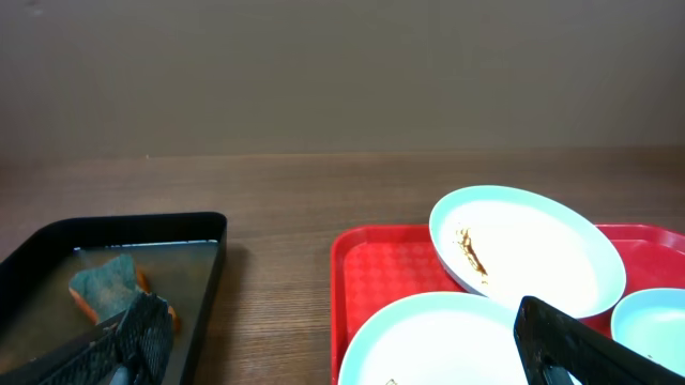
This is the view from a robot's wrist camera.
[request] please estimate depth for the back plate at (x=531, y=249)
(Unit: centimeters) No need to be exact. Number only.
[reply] 37
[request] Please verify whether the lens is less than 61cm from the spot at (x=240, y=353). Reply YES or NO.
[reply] YES
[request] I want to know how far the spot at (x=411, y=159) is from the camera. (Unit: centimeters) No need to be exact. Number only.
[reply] 59
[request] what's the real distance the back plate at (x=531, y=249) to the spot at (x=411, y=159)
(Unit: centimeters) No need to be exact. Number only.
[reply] 26
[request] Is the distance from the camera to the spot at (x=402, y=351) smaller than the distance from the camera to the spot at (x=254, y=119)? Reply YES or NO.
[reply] YES
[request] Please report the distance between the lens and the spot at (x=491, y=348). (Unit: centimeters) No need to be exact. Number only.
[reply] 27
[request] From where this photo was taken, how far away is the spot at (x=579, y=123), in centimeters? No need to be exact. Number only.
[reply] 63
